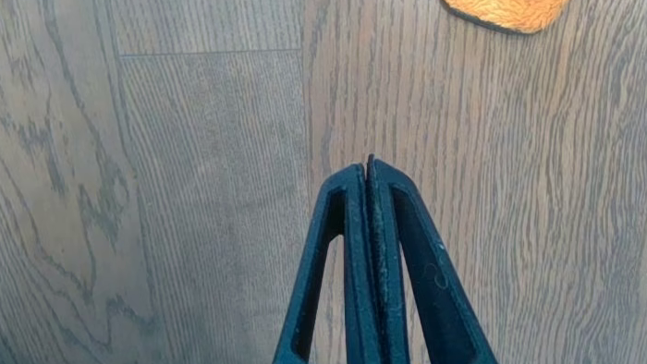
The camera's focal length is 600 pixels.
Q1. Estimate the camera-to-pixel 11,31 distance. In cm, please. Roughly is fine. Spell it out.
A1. forty centimetres

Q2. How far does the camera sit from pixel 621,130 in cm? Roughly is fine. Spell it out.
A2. forty-two centimetres

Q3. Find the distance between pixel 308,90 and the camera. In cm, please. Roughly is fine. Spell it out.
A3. forty-one centimetres

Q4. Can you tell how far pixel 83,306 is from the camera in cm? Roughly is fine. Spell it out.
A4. forty-seven centimetres

